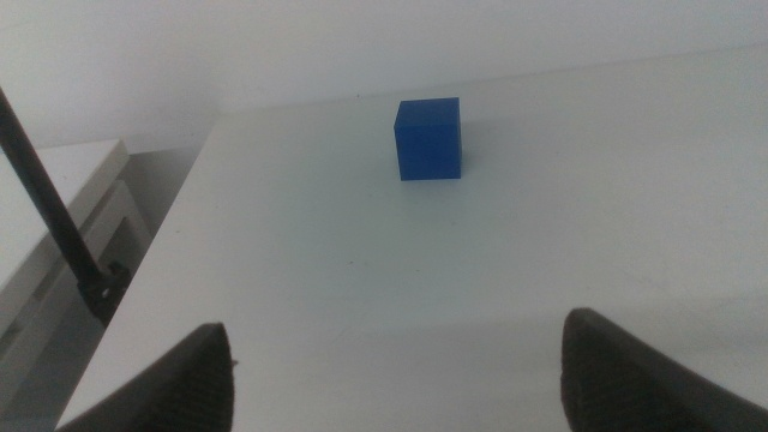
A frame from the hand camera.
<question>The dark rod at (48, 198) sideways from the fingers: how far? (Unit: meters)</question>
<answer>0.255 left</answer>
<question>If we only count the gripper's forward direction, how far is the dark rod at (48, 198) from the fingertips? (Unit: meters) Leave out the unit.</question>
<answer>0.287</answer>
